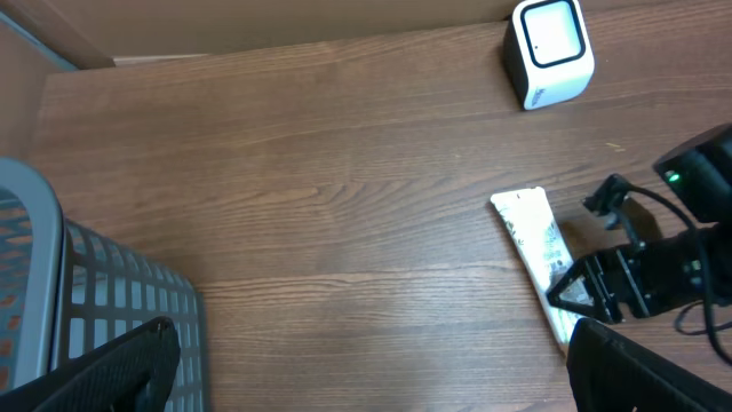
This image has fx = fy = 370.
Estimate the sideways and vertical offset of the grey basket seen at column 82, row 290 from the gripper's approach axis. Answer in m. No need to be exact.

0.21 m left / 0.10 m down.

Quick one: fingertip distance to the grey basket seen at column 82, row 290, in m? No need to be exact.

0.27 m.

